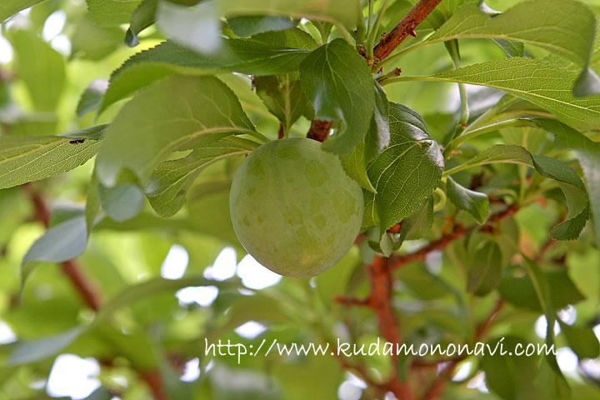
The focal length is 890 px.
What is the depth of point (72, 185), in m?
0.54
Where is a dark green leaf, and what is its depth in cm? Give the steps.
Pixel: (167, 125)
Endpoints: (96, 160), (232, 93)
Size in pixels = √((232 − 96)² + (160 − 93)²) = 152 px
Actual size ≈ 4.0 cm
Distance = focal length × actual size ÷ size in pixels = 890 × 4.0 ÷ 152 = 23.4 cm
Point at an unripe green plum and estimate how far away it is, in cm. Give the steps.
Pixel: (296, 207)
Endpoints: (262, 145), (327, 268)
Size in pixels = √((327 − 262)² + (268 − 145)²) = 139 px
Actual size ≈ 3.9 cm
Distance = focal length × actual size ÷ size in pixels = 890 × 3.9 ÷ 139 = 25.0 cm
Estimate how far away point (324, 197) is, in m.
0.25
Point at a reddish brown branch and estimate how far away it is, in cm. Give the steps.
Pixel: (67, 265)
Endpoints: (26, 183), (97, 310)
Size in pixels = √((97 − 26)² + (310 − 183)²) = 145 px
Actual size ≈ 7.7 cm
Distance = focal length × actual size ÷ size in pixels = 890 × 7.7 ÷ 145 = 47.3 cm
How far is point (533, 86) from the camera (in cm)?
26.2
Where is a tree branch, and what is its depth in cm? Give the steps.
Pixel: (448, 238)
Endpoints: (390, 267), (517, 207)
Size in pixels = √((517 − 390)² + (267 − 207)²) = 140 px
Actual size ≈ 5.4 cm
Distance = focal length × actual size ÷ size in pixels = 890 × 5.4 ÷ 140 = 34.3 cm
